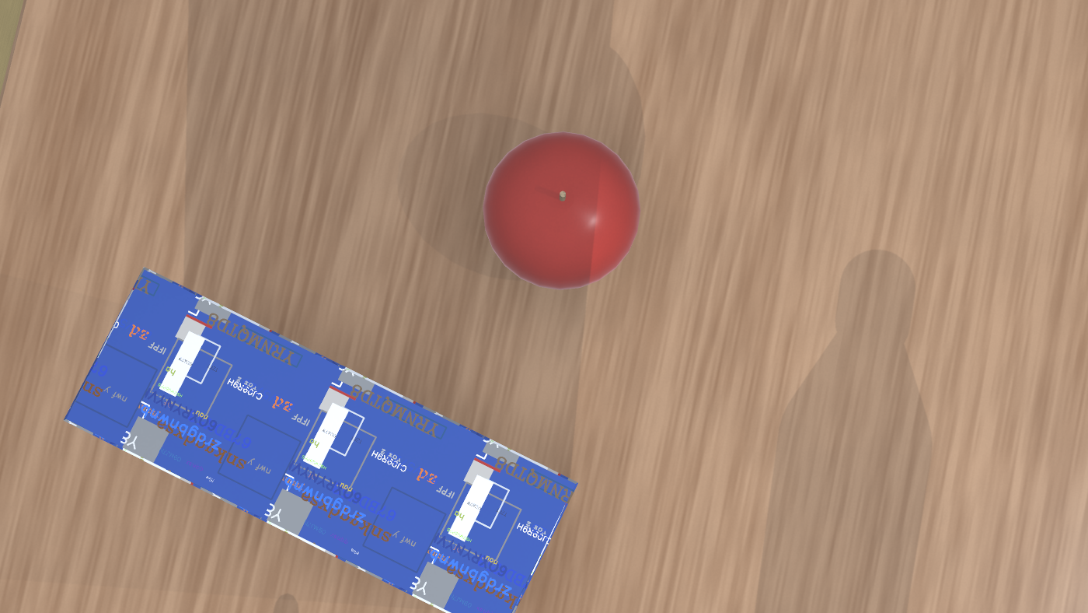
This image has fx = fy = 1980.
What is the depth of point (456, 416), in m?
0.880
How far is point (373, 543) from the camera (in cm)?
65.6
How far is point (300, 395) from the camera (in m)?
0.661
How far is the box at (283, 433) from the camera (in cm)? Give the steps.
Physical span ≈ 16.3 cm
Edges: (103, 343), (539, 561)
Apparent span = √((539 − 103)² + (561 − 343)²) = 487 px
Depth = focal length × physical span ÷ apparent span = 1980 × 16.3 ÷ 487 = 66.3 cm
